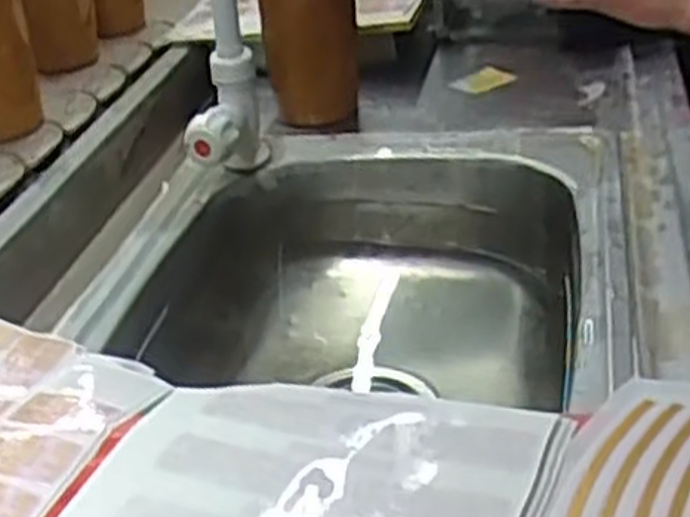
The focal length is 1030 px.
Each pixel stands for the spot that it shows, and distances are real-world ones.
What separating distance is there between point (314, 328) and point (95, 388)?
0.255m

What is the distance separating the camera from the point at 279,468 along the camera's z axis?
1.626 feet

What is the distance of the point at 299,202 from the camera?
0.910 meters

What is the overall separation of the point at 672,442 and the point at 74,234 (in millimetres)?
494

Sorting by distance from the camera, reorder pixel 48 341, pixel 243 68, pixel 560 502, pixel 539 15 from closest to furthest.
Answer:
pixel 560 502
pixel 48 341
pixel 243 68
pixel 539 15

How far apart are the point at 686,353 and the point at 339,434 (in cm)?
20.8

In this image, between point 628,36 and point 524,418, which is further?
point 628,36

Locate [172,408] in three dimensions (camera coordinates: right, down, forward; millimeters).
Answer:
(-95, 82, 557)

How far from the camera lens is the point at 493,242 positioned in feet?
2.916

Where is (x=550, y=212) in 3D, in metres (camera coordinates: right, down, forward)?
(0.161, -0.035, 0.835)

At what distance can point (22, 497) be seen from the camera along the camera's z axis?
0.497 metres

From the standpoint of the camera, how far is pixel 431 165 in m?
0.899

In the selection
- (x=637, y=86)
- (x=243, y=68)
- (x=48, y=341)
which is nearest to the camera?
(x=48, y=341)

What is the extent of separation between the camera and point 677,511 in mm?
463

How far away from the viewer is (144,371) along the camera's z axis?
607mm

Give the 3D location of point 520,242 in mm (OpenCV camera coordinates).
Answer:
(145, -12, 873)

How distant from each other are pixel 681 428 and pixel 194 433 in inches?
9.57

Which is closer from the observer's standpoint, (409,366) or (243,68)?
(409,366)

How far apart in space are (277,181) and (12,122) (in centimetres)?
24.4

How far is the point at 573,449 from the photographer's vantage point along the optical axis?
50.0cm

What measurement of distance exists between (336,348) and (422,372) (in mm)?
66

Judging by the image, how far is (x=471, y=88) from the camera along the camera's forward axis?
3.415 ft

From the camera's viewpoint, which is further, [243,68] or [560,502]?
[243,68]
